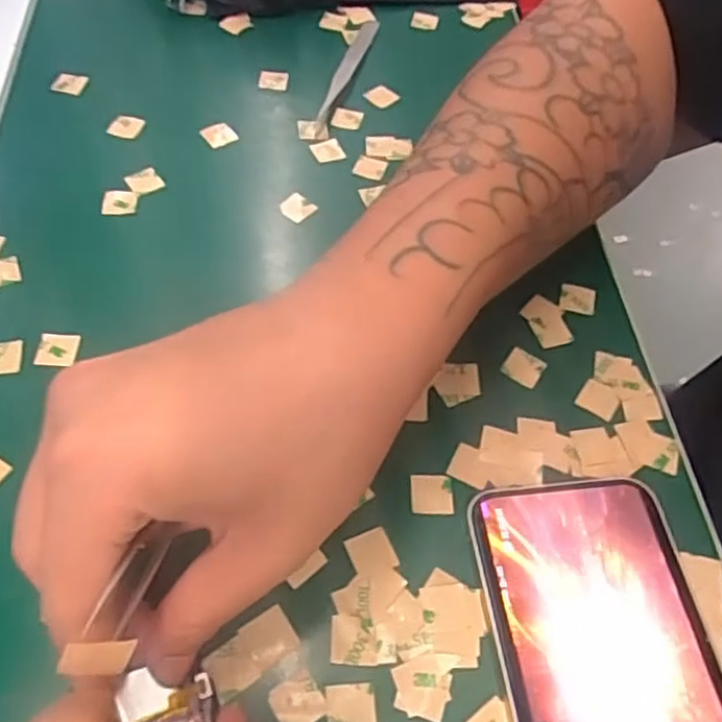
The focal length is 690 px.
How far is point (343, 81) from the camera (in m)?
0.399
